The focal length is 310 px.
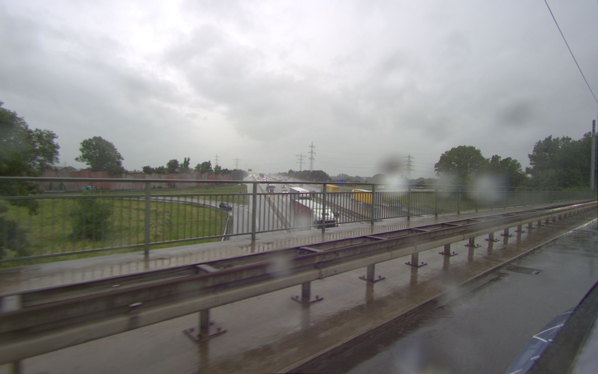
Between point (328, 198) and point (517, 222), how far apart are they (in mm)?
5046

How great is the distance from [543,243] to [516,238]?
564 mm

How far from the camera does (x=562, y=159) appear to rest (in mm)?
55106

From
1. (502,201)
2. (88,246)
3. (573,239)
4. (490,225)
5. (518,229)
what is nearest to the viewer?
(490,225)

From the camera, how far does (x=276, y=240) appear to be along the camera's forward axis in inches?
1511

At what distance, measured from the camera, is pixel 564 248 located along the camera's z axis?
7.62 meters

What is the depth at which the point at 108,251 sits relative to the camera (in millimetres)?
27051

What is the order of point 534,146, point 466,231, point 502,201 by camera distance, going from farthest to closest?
point 534,146 > point 502,201 > point 466,231

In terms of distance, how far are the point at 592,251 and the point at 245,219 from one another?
8.11 m

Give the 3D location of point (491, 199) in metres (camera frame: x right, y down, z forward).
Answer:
(11.09, 0.88, 17.47)

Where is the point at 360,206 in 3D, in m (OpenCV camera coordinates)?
(2.04, 0.70, 9.59)

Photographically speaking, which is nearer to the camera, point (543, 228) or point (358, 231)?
point (358, 231)

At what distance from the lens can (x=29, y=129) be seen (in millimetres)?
76494

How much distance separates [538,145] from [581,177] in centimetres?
835

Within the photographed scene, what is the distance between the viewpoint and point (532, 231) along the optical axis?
9.51 m

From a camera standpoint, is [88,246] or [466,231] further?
[88,246]

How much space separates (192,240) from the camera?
3700 centimetres

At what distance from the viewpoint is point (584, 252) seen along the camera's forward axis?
22.8ft

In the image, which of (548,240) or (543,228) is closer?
(548,240)

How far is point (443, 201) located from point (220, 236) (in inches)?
1221

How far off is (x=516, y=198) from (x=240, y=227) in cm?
2079

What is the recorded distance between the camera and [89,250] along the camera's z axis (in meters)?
27.0

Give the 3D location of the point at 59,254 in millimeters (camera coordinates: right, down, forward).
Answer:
(-18472, 5349, 24196)
